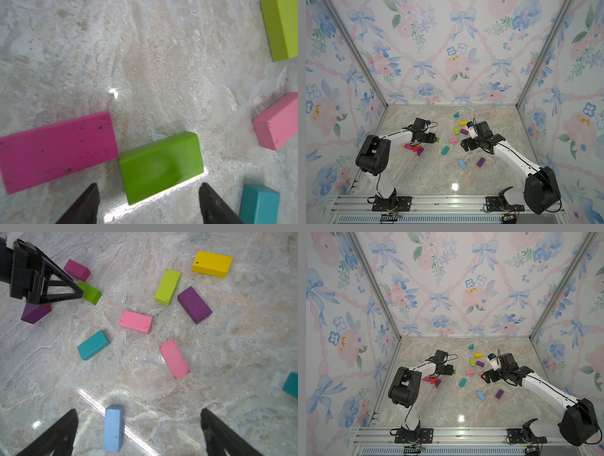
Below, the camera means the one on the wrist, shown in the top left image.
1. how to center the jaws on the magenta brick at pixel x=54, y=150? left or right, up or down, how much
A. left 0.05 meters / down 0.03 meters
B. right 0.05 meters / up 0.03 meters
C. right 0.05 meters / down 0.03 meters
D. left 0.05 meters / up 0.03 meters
D.
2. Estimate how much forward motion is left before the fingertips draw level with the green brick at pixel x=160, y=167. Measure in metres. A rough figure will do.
0.01 meters
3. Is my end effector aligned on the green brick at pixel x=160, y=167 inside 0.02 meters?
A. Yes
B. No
A.
